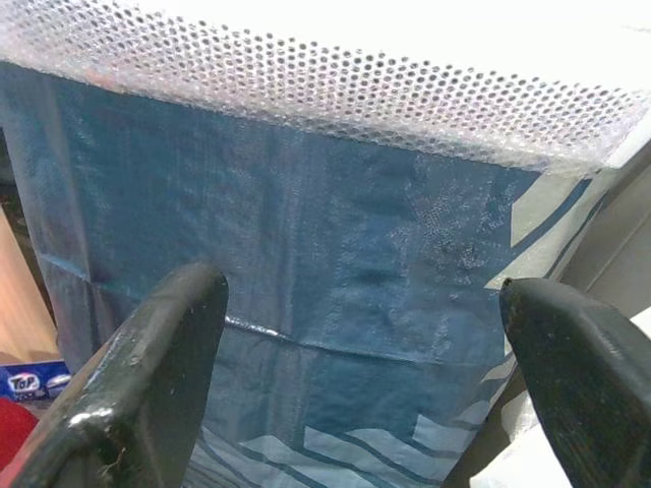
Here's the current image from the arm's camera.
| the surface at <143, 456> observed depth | 6.0 cm. |
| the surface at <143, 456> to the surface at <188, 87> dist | 28.0 cm. |
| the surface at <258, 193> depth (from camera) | 33.4 cm. |
